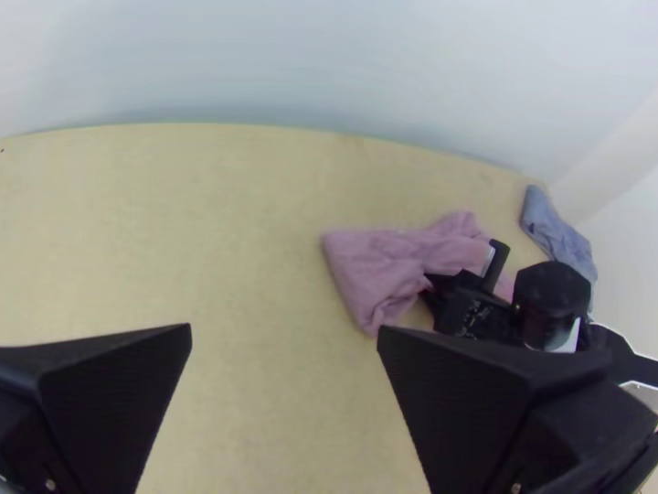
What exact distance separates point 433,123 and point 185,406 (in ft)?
1.957

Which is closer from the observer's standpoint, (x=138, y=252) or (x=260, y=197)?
(x=138, y=252)

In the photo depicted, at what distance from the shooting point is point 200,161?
37.6 cm

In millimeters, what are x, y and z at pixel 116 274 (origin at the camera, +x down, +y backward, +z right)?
(30, -283, -227)

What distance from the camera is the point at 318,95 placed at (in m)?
0.443

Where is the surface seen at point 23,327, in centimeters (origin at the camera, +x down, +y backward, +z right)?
(8.9, -21.3, -32.9)

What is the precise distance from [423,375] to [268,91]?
17.22 inches

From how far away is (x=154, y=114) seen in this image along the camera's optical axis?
0.383 metres

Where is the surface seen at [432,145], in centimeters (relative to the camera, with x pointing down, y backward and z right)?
(-20.7, -60.9, 22.0)

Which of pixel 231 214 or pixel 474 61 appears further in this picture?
pixel 474 61

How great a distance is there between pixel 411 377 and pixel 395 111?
510mm

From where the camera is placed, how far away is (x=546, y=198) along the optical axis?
595 mm

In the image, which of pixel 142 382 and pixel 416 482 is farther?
pixel 416 482

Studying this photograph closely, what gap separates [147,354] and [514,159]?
2.912ft

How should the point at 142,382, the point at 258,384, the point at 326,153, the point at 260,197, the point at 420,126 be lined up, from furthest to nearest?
the point at 420,126
the point at 326,153
the point at 260,197
the point at 258,384
the point at 142,382

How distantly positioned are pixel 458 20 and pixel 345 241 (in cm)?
36.7

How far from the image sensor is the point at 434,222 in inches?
18.53

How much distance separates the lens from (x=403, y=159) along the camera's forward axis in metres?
0.509

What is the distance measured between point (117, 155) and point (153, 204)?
10.0 centimetres

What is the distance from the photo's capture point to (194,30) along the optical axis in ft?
0.955

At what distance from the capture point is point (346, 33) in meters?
0.351

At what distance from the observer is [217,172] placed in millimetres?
378

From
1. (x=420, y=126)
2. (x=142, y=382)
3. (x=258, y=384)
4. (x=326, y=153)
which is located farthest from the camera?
(x=420, y=126)
